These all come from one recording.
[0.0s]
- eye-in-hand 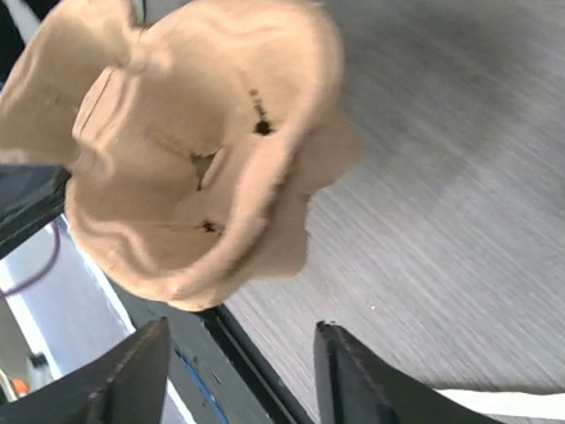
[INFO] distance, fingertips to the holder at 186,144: 90mm.
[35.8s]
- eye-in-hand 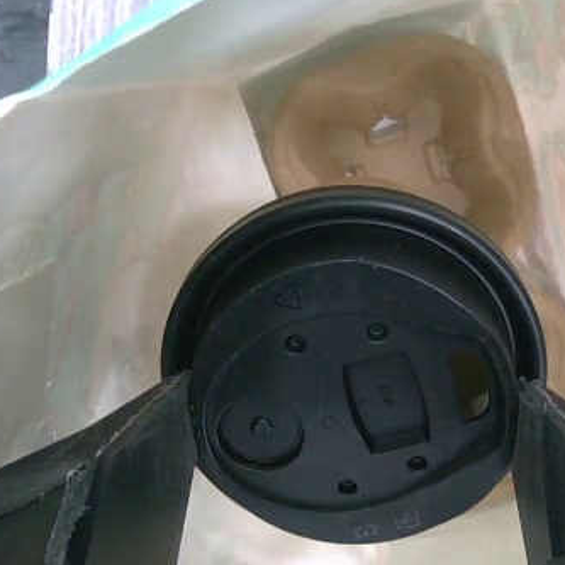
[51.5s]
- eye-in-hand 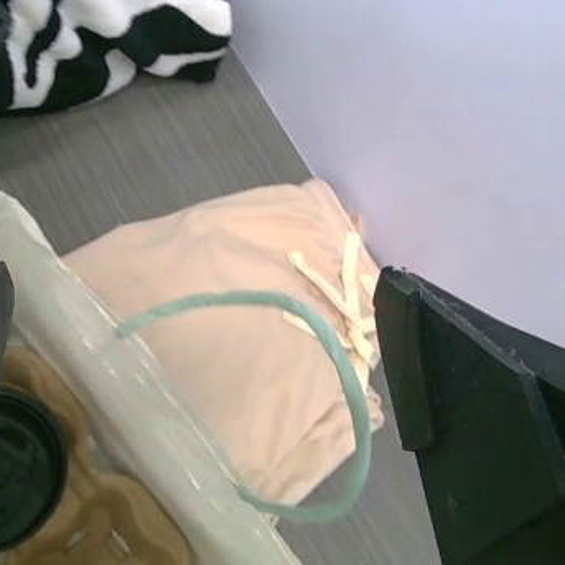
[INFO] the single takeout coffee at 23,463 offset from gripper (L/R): Left by 94mm.
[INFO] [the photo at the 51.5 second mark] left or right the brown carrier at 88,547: Left.
